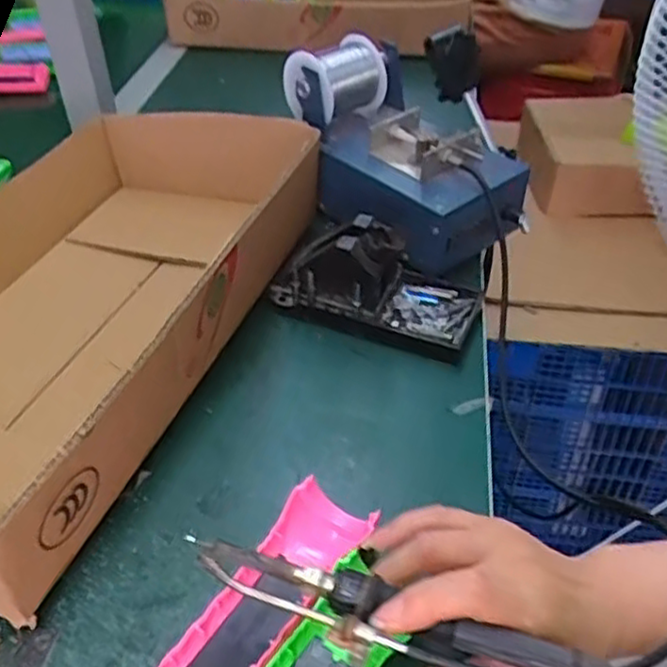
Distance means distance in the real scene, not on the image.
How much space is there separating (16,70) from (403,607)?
869 millimetres

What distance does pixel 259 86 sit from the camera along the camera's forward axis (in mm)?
828

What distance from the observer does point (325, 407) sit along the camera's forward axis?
49.7 cm

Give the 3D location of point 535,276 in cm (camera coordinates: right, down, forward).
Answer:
(28.9, -8.2, 100.9)

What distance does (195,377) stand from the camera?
1.520 feet

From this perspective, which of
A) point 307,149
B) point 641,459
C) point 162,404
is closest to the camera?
point 162,404

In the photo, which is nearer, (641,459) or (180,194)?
(180,194)

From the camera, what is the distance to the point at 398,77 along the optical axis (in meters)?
0.661

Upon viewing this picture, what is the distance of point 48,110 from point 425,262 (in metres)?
0.603

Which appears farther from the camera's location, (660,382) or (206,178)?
(660,382)

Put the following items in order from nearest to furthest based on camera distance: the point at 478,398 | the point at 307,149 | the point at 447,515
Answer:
the point at 447,515 < the point at 478,398 < the point at 307,149

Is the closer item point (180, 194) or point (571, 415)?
point (180, 194)

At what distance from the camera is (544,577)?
12.23 inches

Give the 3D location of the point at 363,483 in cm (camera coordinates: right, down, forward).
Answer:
(1.9, 9.4, 44.0)

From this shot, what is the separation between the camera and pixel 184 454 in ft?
1.486

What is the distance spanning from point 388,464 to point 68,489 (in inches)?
7.61

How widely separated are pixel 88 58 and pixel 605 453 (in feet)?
2.758

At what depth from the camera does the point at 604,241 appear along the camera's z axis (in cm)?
98.2

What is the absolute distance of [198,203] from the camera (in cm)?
66.4

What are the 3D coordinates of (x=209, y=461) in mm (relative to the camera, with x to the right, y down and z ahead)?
(-79, 82, 451)

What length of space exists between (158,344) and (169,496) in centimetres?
9.8

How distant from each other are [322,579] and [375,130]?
0.410m

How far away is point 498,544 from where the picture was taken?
12.86 inches
